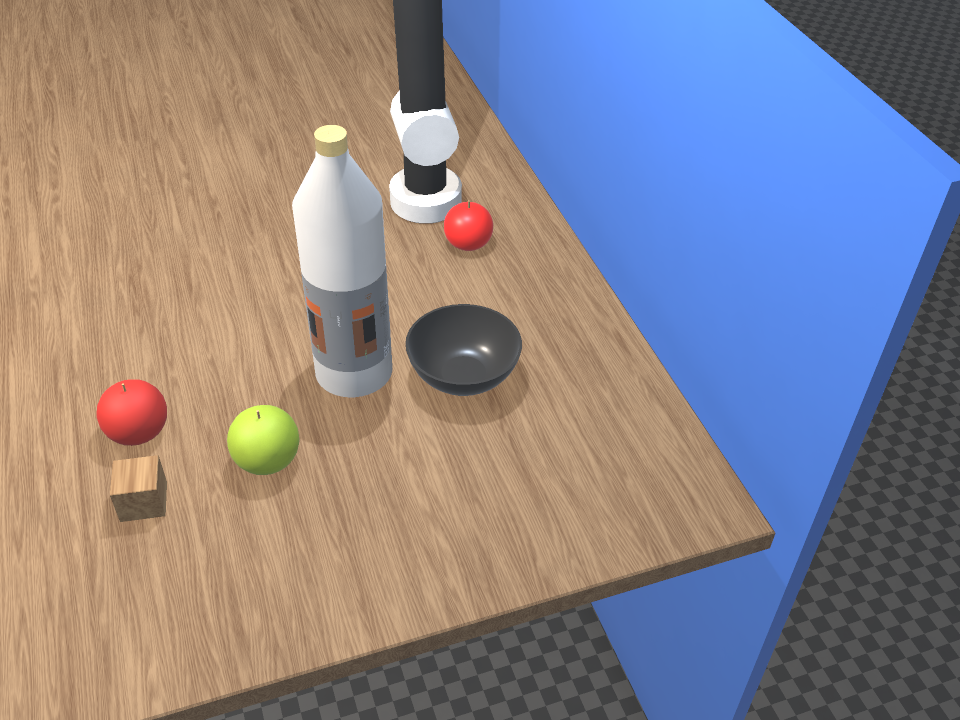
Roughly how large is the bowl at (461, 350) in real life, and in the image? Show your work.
Actual size ≈ 12.8 cm
Edges: (406, 350), (520, 350)
Size in pixels = 520 − 406 = 114 px
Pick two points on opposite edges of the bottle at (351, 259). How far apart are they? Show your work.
Actual size ≈ 8.4 cm
Edges: (301, 266), (385, 255)
Size in pixels = √((385 − 301)² + (266 − 255)²) = 85 px
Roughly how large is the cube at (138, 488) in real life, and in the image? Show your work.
Actual size ≈ 6.0 cm
Edges: (134, 458), (142, 518)
Size in pixels = √((142 − 134)² + (518 − 458)²) = 61 px
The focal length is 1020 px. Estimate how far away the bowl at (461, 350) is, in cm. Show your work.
Distance = focal length × actual size / size in pixels = 1020 × 12.8 / 114 = 114.5 cm
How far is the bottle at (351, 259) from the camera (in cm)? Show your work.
Distance = focal length × actual size / size in pixels = 1020 × 8.4 / 85 = 100.8 cm
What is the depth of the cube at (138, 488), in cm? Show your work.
Distance = focal length × actual size / size in pixels = 1020 × 6.0 / 61 = 100.3 cm
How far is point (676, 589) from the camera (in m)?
1.381
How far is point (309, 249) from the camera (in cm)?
100.1
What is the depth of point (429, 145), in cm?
128.6
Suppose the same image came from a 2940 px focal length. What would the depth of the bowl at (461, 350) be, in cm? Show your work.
Distance = focal length × actual size / size in pixels = 2940 × 12.8 / 114 = 330.1 cm
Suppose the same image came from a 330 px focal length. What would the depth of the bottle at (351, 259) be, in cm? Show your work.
Distance = focal length × actual size / size in pixels = 330 × 8.4 / 85 = 32.6 cm
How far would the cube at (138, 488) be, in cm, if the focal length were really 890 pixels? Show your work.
Distance = focal length × actual size / size in pixels = 890 × 6.0 / 61 = 87.5 cm
